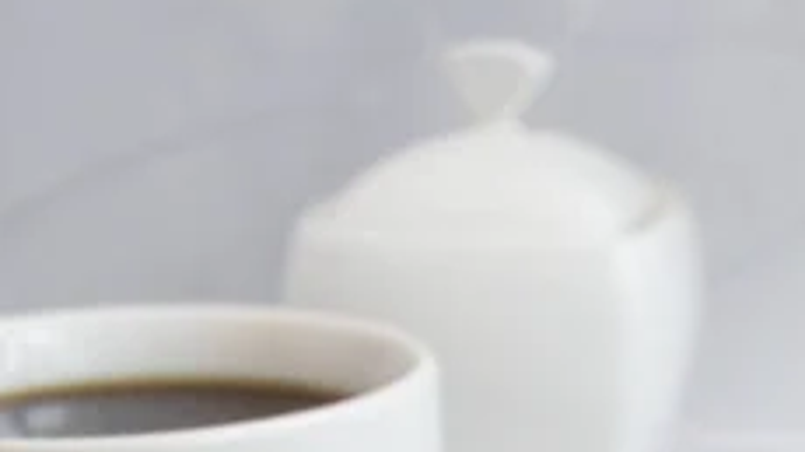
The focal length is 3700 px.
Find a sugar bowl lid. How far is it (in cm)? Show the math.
Position in the image: (491, 173)
Endpoints: (306, 215), (649, 176)
Span in the image = √((649 − 306)² + (215 − 176)²) = 345 px
Physical span ≈ 6.8 cm
Distance = focal length × physical span / span in the image = 3700 × 6.8 / 345 = 72.9 cm
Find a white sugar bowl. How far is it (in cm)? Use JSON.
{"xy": [523, 324], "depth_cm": 72.1}
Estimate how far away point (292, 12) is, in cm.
78.4
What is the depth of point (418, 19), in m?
0.788
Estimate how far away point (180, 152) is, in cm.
79.7
